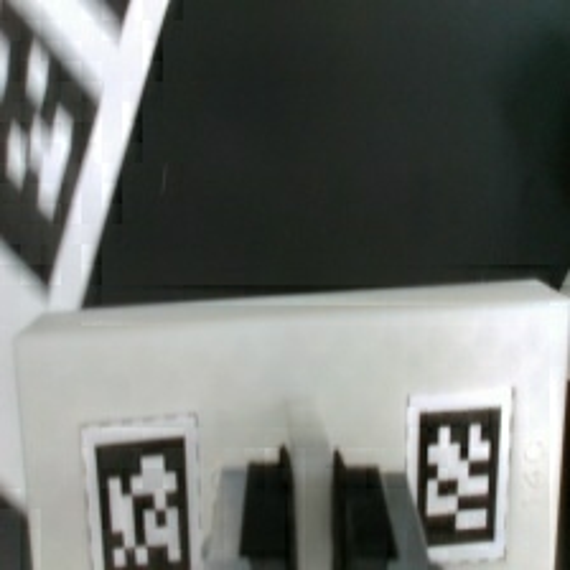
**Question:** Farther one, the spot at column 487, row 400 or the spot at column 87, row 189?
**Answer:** the spot at column 87, row 189

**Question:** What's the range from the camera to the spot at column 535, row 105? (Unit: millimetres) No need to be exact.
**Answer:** 147 millimeters

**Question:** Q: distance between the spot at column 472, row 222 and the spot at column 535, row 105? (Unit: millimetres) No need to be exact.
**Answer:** 32 millimeters

